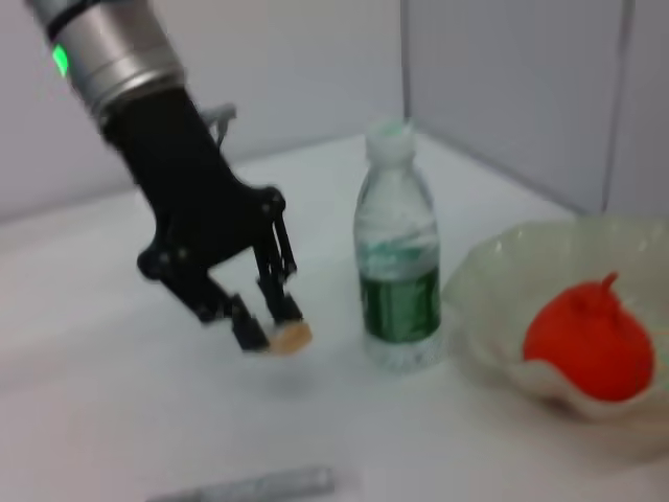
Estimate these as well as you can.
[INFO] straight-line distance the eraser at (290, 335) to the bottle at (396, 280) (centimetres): 8.2
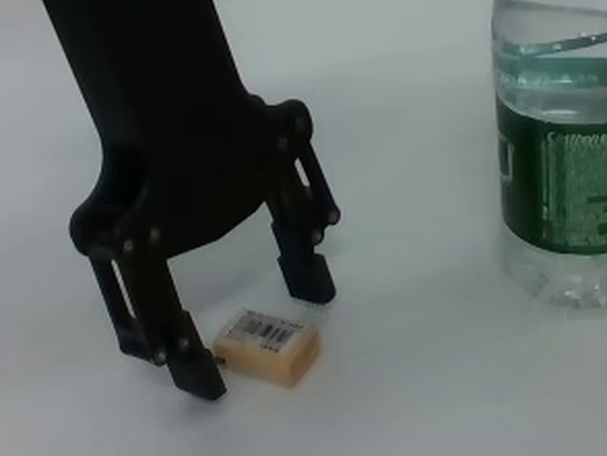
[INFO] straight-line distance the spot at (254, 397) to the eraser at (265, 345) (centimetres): 1.8
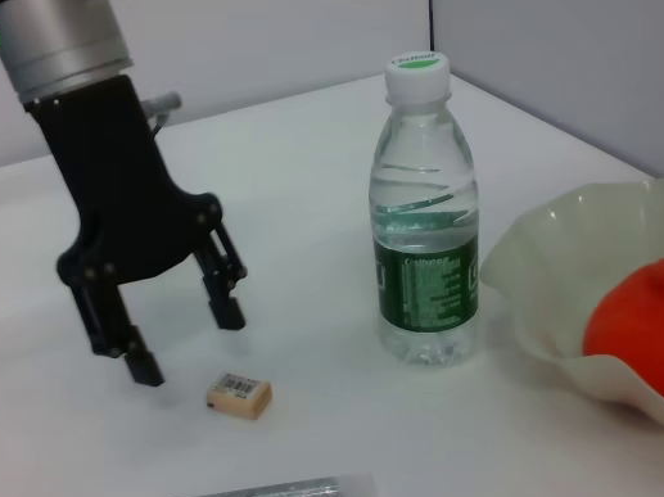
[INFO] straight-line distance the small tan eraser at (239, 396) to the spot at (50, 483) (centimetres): 10.9
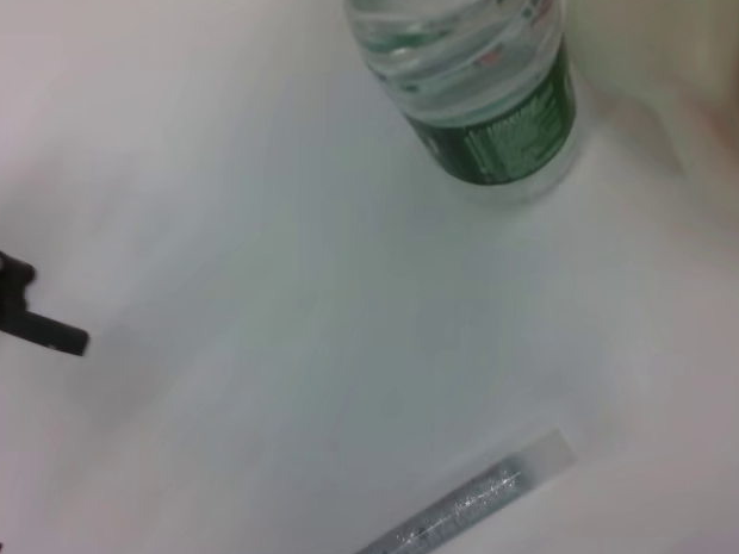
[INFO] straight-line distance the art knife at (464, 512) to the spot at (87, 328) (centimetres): 20.8
